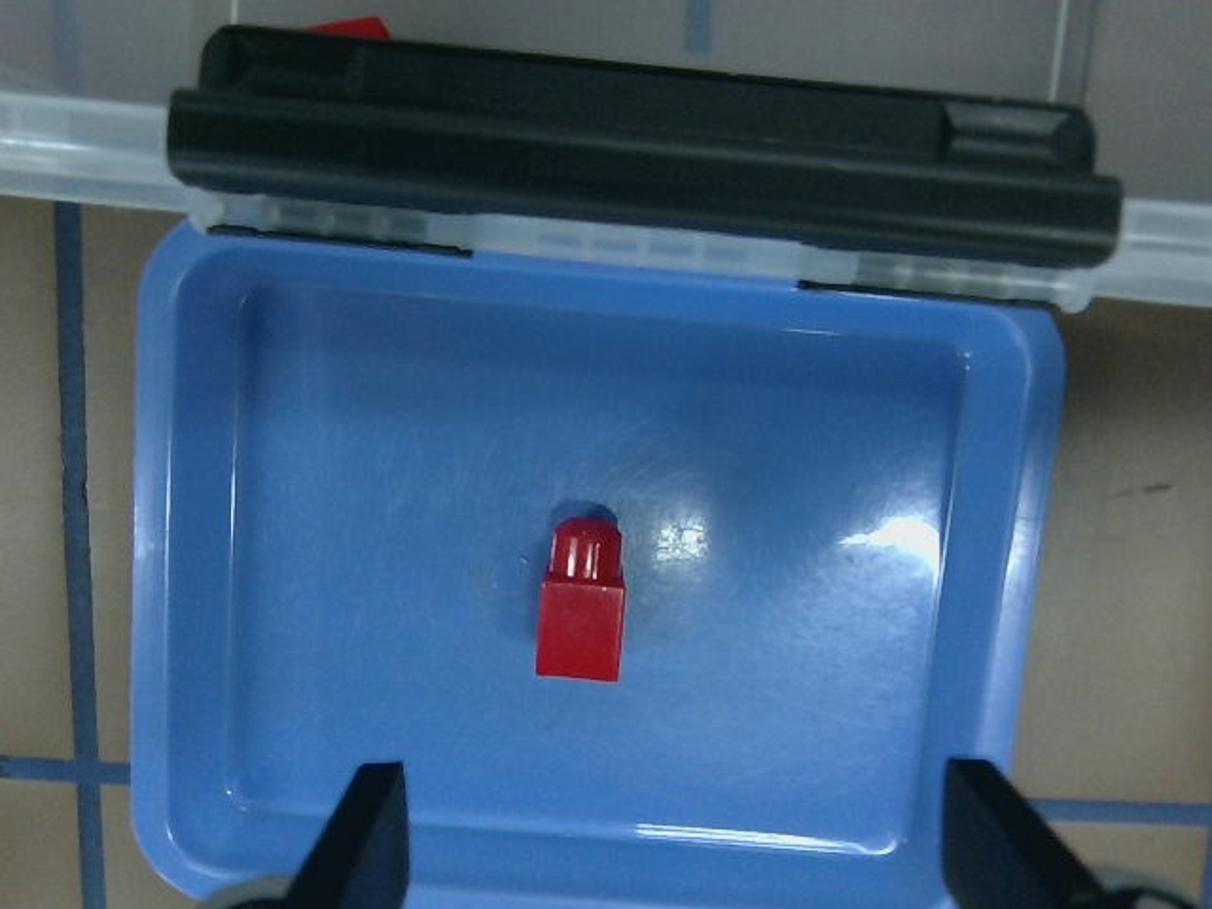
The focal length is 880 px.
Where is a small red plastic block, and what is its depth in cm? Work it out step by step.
Position in the image: (578, 623)
Opposite edges: (576, 678), (589, 512)
Size in pixels = √((589 − 576)² + (678 − 512)²) = 167 px
True size ≈ 6.2 cm
Depth = focal length × true size / size in pixels = 880 × 6.2 / 167 = 32.7 cm
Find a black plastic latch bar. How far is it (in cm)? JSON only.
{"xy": [625, 141], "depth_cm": 16.6}
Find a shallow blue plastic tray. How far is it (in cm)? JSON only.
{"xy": [834, 760], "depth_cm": 36.1}
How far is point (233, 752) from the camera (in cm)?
35.6
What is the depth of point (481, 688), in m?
0.36
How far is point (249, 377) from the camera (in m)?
0.34
